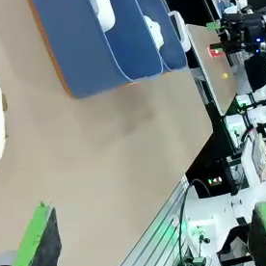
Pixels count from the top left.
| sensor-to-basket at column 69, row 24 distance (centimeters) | 47 |
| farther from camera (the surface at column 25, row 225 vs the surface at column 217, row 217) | surface at column 217, row 217 |
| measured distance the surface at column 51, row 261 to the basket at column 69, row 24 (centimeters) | 40 |
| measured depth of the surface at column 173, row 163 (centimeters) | 78 |
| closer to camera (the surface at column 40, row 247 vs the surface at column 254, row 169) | surface at column 40, row 247 |
